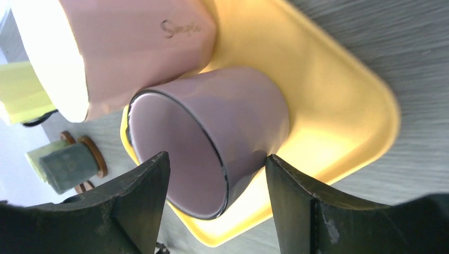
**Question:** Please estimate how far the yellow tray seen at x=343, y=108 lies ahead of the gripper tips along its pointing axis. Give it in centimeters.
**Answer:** about 2.2 cm

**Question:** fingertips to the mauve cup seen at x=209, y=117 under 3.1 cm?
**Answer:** no

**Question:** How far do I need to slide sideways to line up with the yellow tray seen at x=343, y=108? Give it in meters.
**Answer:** 0.081 m to the right

